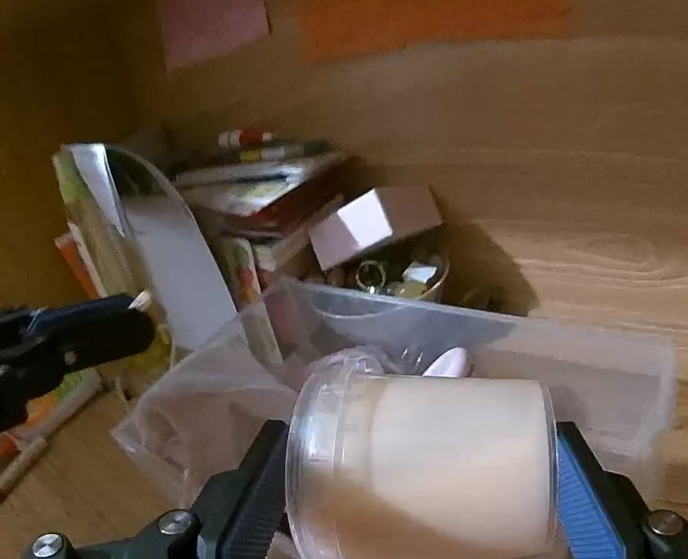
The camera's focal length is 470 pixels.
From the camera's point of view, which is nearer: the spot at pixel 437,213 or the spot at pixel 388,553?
The spot at pixel 388,553.

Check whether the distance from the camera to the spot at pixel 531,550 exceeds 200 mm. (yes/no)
No.

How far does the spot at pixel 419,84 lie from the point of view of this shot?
313 mm.

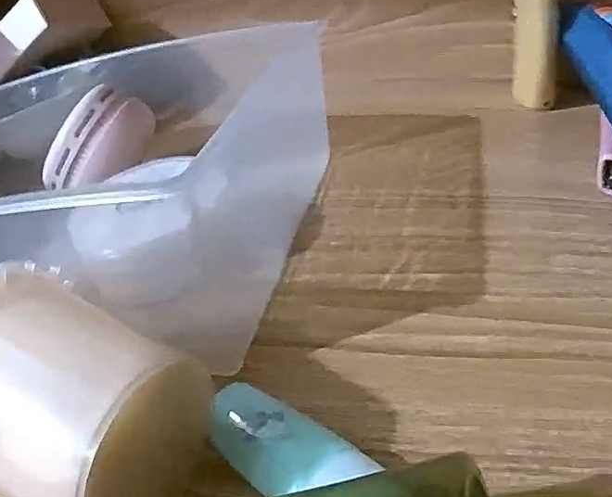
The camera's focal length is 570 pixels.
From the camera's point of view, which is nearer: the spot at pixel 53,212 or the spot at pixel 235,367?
The spot at pixel 53,212.

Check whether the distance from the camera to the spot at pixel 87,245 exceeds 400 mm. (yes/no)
No.

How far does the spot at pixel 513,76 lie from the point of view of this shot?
329 mm.

